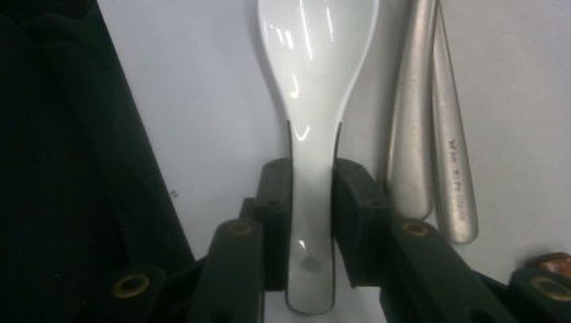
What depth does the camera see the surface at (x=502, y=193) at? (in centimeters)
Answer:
11.1 cm.
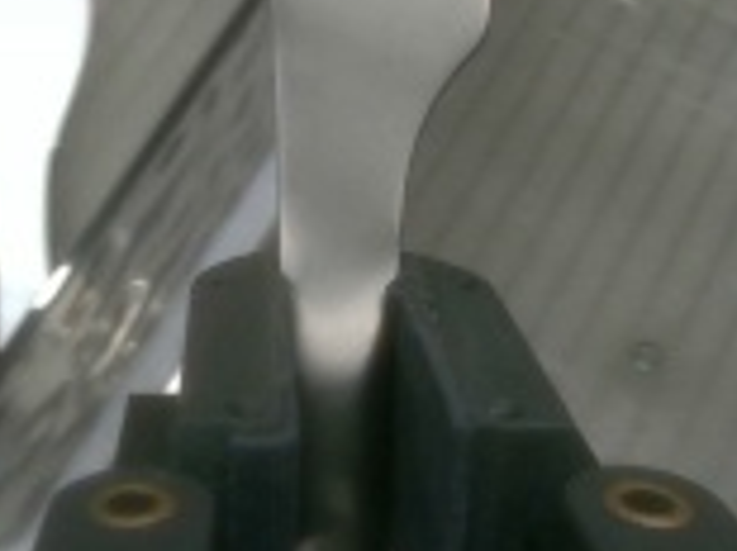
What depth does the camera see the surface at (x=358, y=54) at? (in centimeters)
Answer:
8.5 cm.
